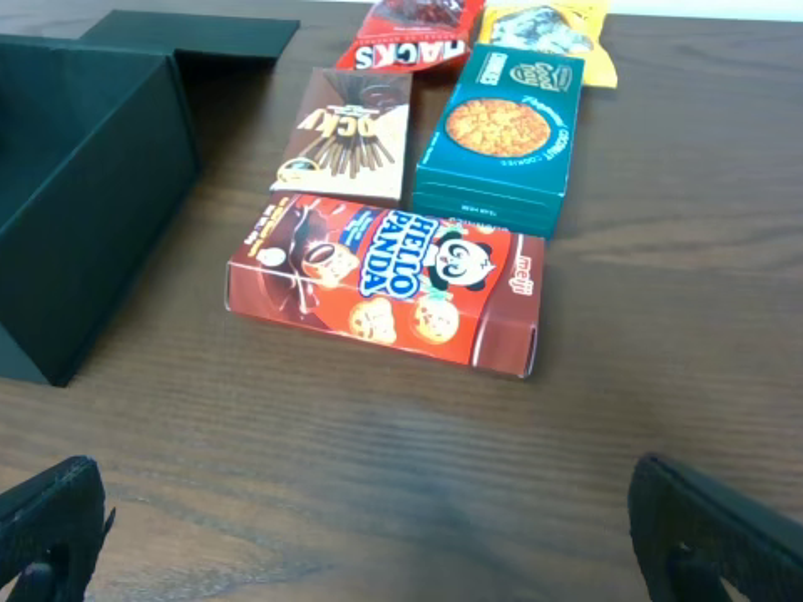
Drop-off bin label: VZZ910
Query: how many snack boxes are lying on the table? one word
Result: Three
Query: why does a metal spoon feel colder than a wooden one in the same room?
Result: Metal conducts heat away from your hand faster than wood does.
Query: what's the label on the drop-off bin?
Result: VZZ910
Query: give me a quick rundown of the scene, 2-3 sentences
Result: Several packaged snacks are lying on a dark wood table, including Hello Panda, Pocky and a teal box of coconut cookies, with a red bag and a yellow bag behind them. A dark open box sits on the left. Two black gripper fingers show at the bottom corners.
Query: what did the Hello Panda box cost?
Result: Can't tell from the photo.
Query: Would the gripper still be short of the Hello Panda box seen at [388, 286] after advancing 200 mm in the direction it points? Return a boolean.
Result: False
